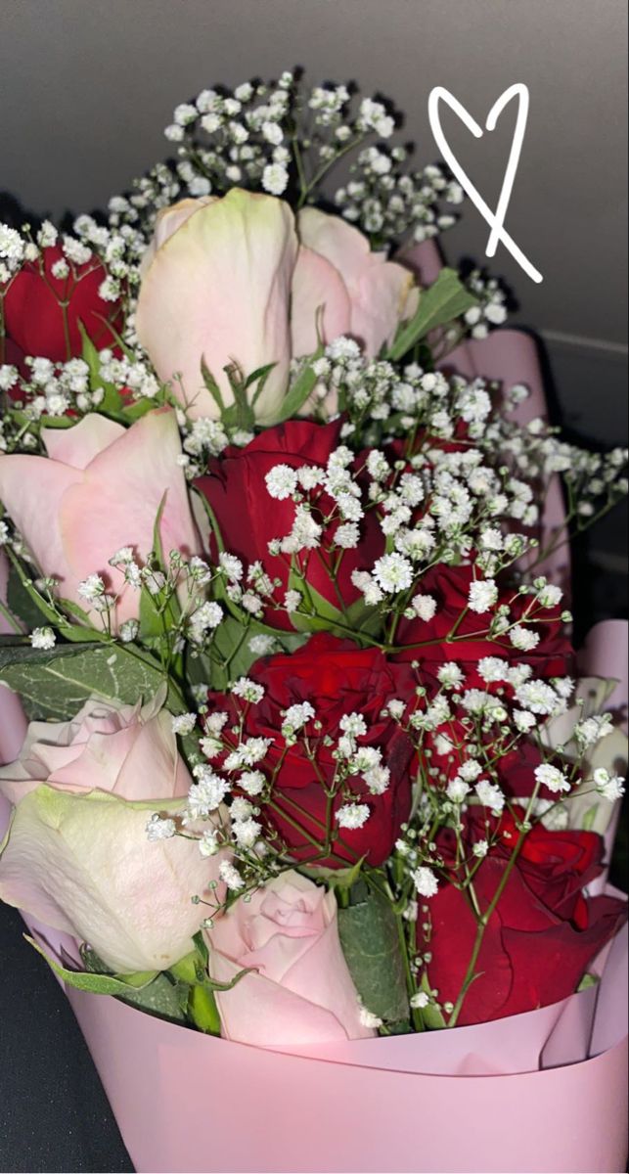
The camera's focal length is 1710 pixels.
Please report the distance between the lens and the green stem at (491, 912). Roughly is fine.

Approximately 49 centimetres.

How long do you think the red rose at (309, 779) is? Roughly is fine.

Maybe 6 centimetres.

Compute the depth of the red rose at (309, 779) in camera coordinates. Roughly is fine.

47 centimetres.

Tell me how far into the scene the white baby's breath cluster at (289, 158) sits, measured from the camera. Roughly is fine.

The depth is 57 centimetres.

